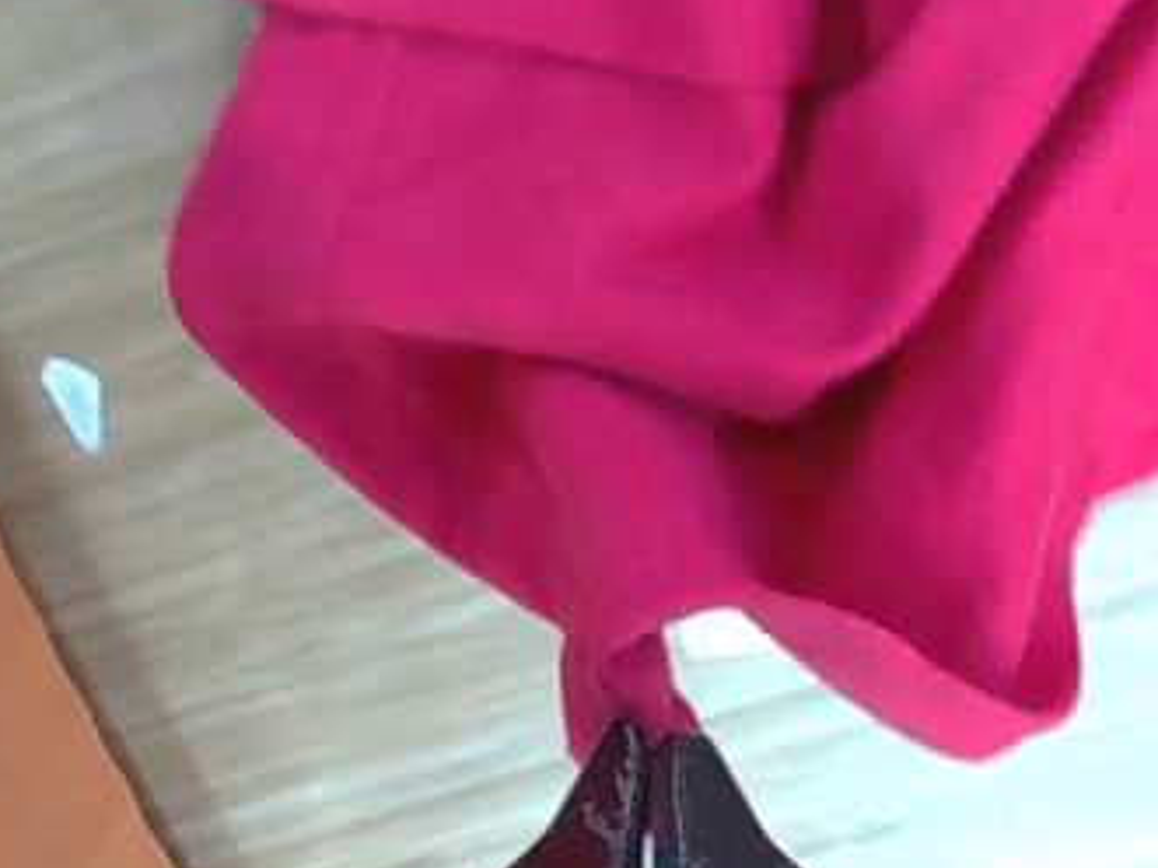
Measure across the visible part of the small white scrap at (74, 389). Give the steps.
True size ≈ 1.5 cm
Endpoints: (56, 357), (103, 439)
Size in the image = √((103 − 56)² + (439 − 357)²) = 95 px
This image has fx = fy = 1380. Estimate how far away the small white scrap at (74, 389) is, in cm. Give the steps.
Depth = focal length × true size / size in the image = 1380 × 1.5 / 95 = 21.8 cm
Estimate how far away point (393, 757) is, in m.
0.263
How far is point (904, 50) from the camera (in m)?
0.190
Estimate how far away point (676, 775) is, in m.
0.130
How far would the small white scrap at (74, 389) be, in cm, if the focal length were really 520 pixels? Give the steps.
Depth = focal length × true size / size in the image = 520 × 1.5 / 95 = 8.2 cm
